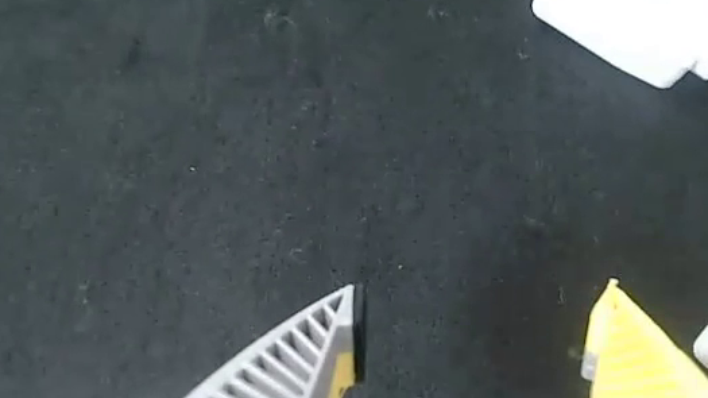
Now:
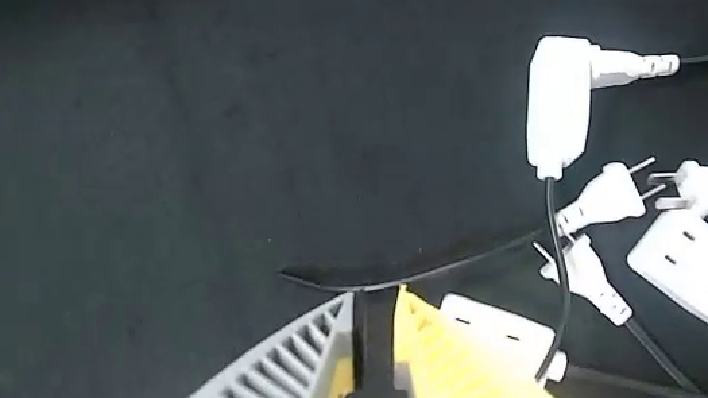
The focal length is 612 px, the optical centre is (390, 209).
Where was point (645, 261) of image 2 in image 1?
out of view
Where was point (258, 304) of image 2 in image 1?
out of view
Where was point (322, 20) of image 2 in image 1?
out of view
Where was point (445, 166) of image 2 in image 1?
out of view
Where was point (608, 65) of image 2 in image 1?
out of view
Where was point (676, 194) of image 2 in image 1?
out of view
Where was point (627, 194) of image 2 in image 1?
out of view
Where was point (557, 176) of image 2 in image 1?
out of view
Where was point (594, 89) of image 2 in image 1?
out of view
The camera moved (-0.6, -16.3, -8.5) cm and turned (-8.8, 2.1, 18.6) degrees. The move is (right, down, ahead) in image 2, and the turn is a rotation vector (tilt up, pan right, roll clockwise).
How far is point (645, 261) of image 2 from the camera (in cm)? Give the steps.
In image 1: out of view, so can't triangulate
Depth by eye ≈ 24.3 cm
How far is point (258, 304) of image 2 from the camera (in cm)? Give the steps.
In image 1: out of view, so can't triangulate
Depth by eye ≈ 28.2 cm
